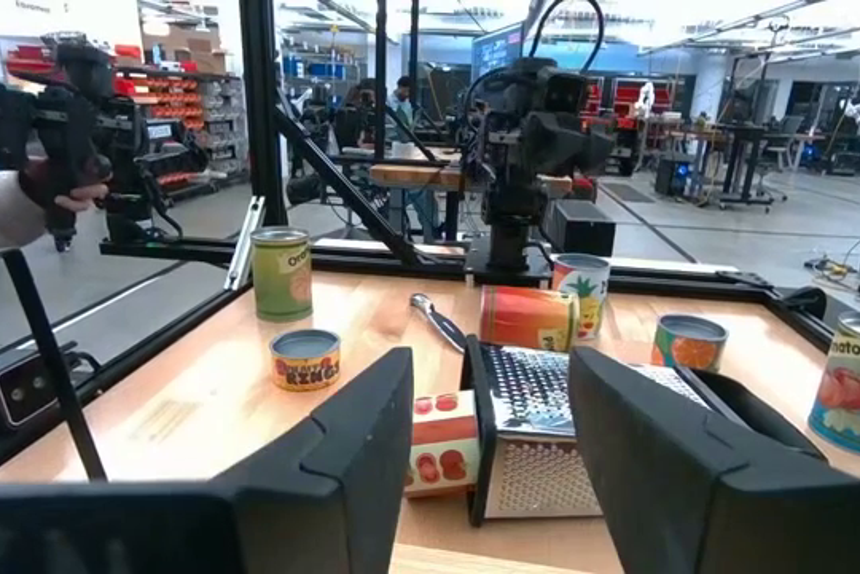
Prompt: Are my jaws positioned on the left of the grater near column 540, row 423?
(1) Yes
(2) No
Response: 1

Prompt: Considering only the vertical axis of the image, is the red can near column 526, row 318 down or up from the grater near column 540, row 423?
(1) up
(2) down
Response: 1

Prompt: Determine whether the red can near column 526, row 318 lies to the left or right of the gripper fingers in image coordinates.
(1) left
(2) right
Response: 2

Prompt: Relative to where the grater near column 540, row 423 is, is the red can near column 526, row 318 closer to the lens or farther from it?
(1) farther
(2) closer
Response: 1

